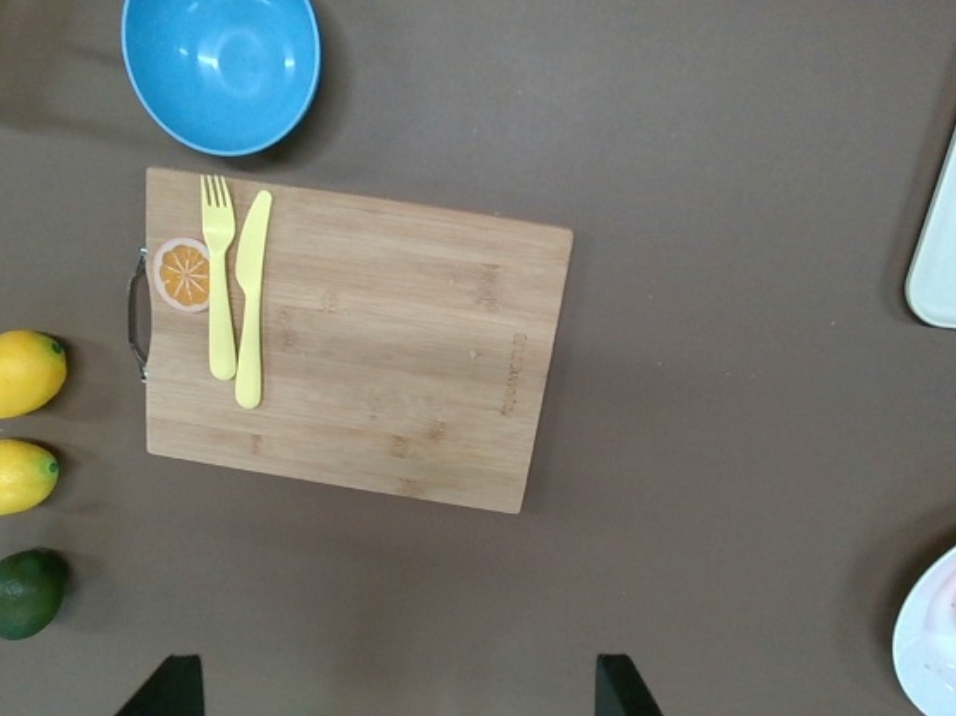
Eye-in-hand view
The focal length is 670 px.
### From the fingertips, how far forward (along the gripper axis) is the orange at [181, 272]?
The orange at [181, 272]: 372 millimeters.

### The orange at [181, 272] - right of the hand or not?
No.

